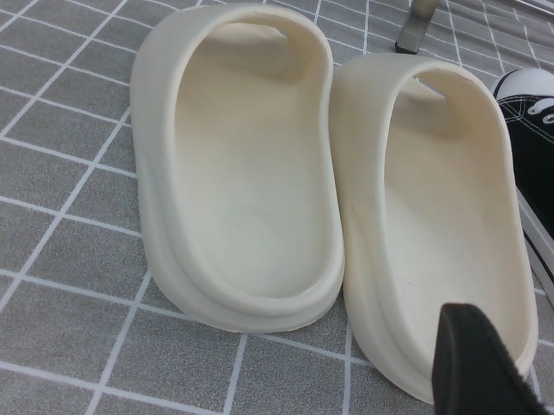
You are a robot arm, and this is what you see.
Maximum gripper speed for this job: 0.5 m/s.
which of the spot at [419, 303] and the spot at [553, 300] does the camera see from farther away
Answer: The spot at [553, 300]
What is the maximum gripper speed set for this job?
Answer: The maximum gripper speed is 0.5 m/s.
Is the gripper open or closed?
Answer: It can't be told for sure, since only one dark fingertip is in view.
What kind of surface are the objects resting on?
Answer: A grey surface with white grid lines
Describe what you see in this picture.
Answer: A pair of cream clog-style slippers sits side by side, with part of a black and white shoe to their right and a dark, blurry gripper tip in the foreground.
